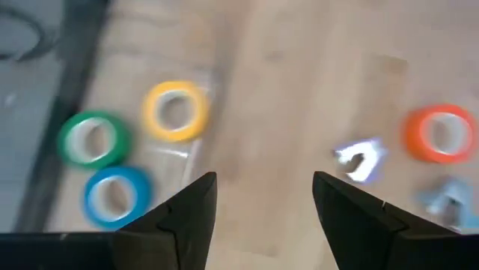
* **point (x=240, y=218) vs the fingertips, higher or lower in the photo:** lower
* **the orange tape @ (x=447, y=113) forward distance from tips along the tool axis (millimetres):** 142
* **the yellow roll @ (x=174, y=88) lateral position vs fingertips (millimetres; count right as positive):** -78
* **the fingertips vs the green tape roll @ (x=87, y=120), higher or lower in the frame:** lower
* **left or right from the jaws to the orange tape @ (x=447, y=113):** right
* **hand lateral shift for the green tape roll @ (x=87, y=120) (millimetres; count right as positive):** -167
